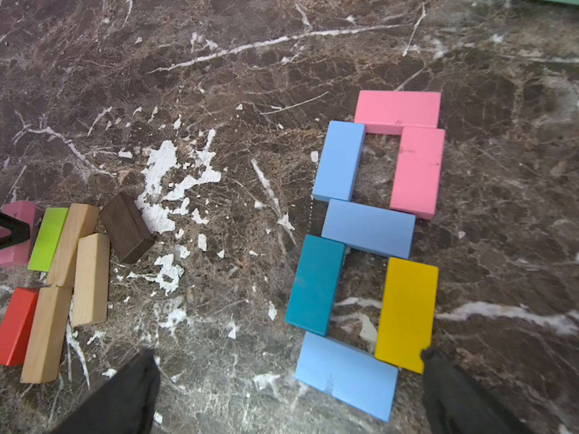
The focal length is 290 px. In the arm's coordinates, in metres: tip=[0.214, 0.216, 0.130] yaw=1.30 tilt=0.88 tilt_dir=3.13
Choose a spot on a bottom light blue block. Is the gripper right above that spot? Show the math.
Bottom light blue block: pixel (346, 383)
Going straight down, the gripper lands at: (337, 345)
Offset right in the image ≈ 0.006 m
Offset up in the image ≈ -0.020 m
Image right, in the arm's axes = (cos(yaw), sin(yaw)) = (cos(1.30), sin(1.30)) = (0.267, 0.964)
Image up, in the arm's axes = (-sin(yaw), cos(yaw)) = (-0.964, 0.267)
Move = offset right * image right + offset up * image up = 0.006 * (0.267, 0.964) + (-0.020) * (-0.964, 0.267) = (0.021, 0.000) m
New position = tip + move = (0.214, 0.216) + (0.021, 0.000) = (0.235, 0.216) m
Length of the move = sqrt(0.021^2 + 0.000^2) = 0.021 m
Lined up (within 0.02 m)? 0.021 >= 0.02, so no
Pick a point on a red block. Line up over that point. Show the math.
Red block: pixel (14, 326)
Going straight down, the gripper lands at: (337, 345)
Offset right in the image ≈ -0.300 m
Offset up in the image ≈ 0.007 m
Image right, in the arm's axes = (cos(yaw), sin(yaw)) = (cos(1.30), sin(1.30)) = (0.267, 0.964)
Image up, in the arm's axes = (-sin(yaw), cos(yaw)) = (-0.964, 0.267)
Move = offset right * image right + offset up * image up = -0.300 * (0.267, 0.964) + 0.007 * (-0.964, 0.267) = (-0.087, -0.287) m
New position = tip + move = (0.214, 0.216) + (-0.087, -0.287) = (0.127, -0.071) m
Length of the move = sqrt((-0.087)^2 + (-0.287)^2) = 0.300 m
Lined up before the move (within 0.02 m)? 0.300 >= 0.02, so no
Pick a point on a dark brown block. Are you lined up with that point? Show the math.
Dark brown block: pixel (126, 229)
Going straight down, the gripper lands at: (337, 345)
Offset right in the image ≈ -0.186 m
Offset up in the image ≈ 0.085 m
Image right, in the arm's axes = (cos(yaw), sin(yaw)) = (cos(1.30), sin(1.30)) = (0.267, 0.964)
Image up, in the arm's axes = (-sin(yaw), cos(yaw)) = (-0.964, 0.267)
Move = offset right * image right + offset up * image up = -0.186 * (0.267, 0.964) + 0.085 * (-0.964, 0.267) = (-0.132, -0.157) m
New position = tip + move = (0.214, 0.216) + (-0.132, -0.157) = (0.082, 0.059) m
Length of the move = sqrt((-0.132)^2 + (-0.157)^2) = 0.205 m
Lined up (within 0.02 m)? 0.205 >= 0.02, so no
